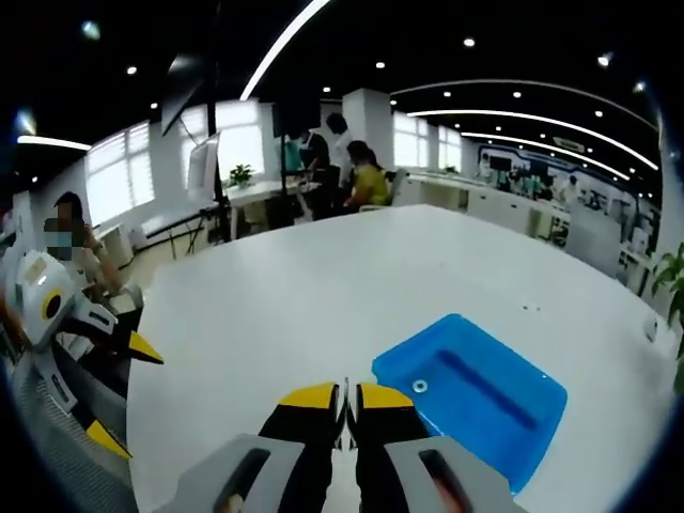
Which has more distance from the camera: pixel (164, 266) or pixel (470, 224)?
Pixel (470, 224)
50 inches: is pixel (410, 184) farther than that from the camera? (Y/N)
Y
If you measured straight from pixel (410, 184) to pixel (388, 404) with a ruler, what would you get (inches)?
123.1 inches
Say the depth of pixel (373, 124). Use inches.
130.1 inches
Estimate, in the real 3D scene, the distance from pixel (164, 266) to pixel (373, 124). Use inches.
155.1 inches
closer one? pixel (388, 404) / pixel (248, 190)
Pixel (388, 404)
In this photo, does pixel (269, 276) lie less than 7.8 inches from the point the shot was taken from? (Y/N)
N
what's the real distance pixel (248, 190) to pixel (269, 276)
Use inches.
83.9 inches
